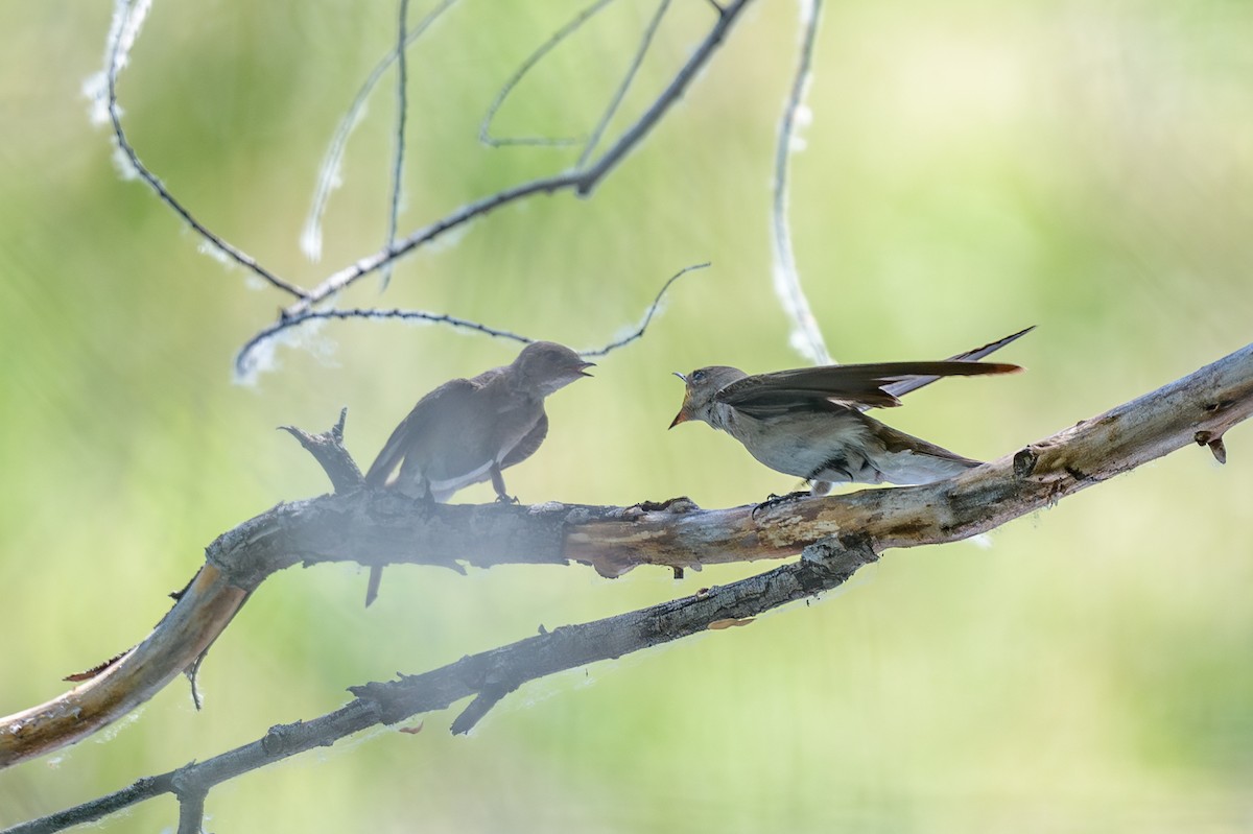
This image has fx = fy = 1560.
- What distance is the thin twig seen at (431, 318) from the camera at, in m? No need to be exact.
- About 0.57 metres
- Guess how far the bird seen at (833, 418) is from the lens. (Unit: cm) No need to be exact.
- About 51 centimetres
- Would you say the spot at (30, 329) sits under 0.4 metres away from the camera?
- No
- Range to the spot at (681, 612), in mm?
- About 498 millimetres
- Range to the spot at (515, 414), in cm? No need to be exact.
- About 61 centimetres
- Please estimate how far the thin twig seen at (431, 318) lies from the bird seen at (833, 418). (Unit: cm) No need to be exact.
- About 15 centimetres
